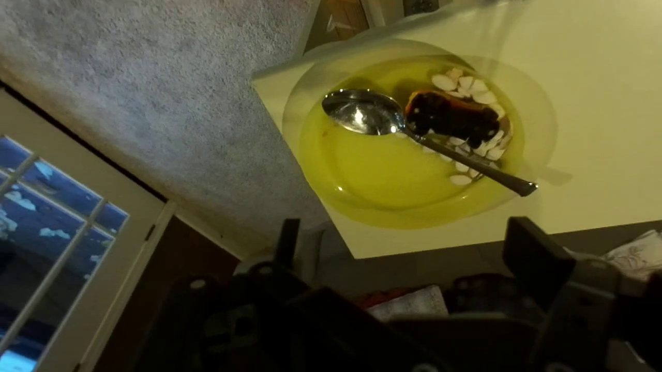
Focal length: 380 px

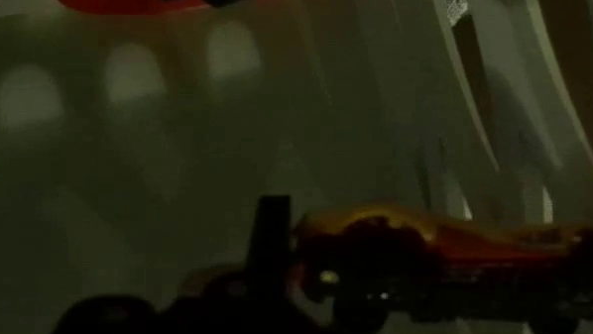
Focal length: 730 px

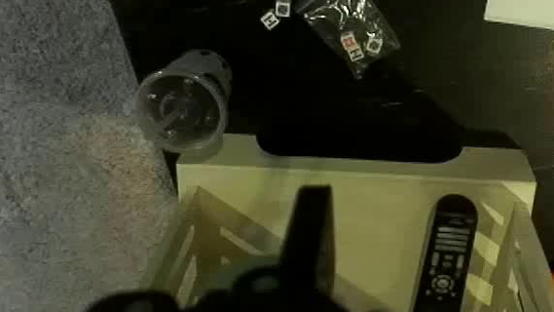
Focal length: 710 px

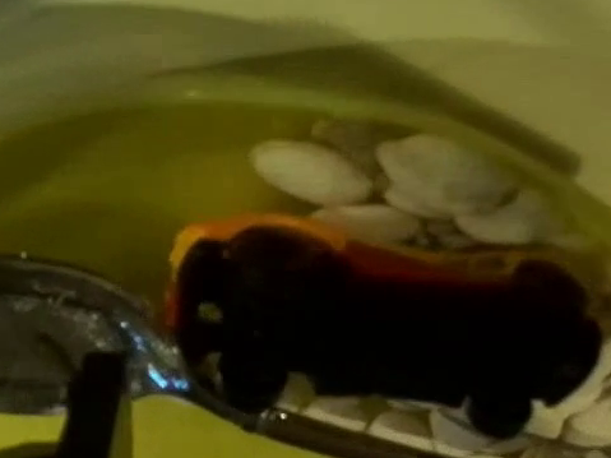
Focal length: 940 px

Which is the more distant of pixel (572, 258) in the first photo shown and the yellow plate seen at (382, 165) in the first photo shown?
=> yellow plate seen at (382, 165) in the first photo shown
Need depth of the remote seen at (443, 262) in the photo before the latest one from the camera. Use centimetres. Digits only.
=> 82
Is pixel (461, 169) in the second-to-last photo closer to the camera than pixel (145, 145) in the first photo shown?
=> yep
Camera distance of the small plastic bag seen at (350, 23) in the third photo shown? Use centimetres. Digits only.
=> 82
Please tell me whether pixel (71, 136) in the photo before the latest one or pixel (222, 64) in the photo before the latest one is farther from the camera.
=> pixel (71, 136) in the photo before the latest one
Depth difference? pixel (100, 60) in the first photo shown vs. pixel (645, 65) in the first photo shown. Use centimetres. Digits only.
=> 137
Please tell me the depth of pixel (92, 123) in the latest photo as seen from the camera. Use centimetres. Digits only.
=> 15
